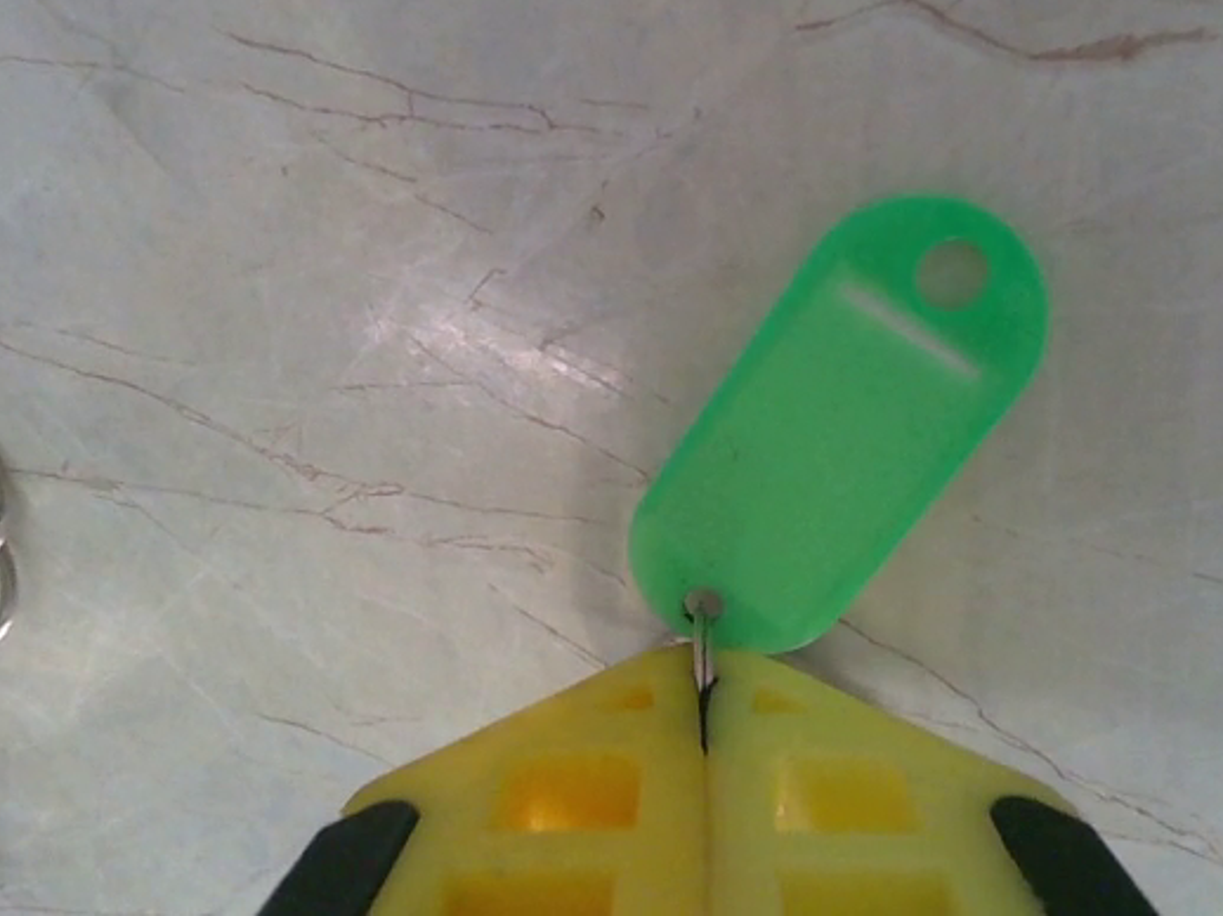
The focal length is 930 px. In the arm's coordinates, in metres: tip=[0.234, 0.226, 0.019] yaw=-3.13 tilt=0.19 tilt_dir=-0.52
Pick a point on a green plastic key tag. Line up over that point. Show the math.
Green plastic key tag: pixel (853, 433)
Where the gripper would land: (715, 644)
Gap right in the image ≈ 0.013 m
Gap up in the image ≈ 0.028 m
Image right, in the arm's axes = (cos(yaw), sin(yaw)) = (cos(-3.13), sin(-3.13)) = (-1.000, -0.012)
Image up, in the arm's axes = (-sin(yaw), cos(yaw)) = (0.012, -1.000)
Move = gap right * image right + gap up * image up = 0.013 * (-1.000, -0.012) + 0.028 * (0.012, -1.000) = (-0.013, -0.028) m
Target = tip + move = (0.234, 0.226) + (-0.013, -0.028) = (0.221, 0.198) m
Length of the move = sqrt((-0.013)^2 + (-0.028)^2) = 0.031 m
Already lined up (within 0.02 m)? 0.031 >= 0.02, so no
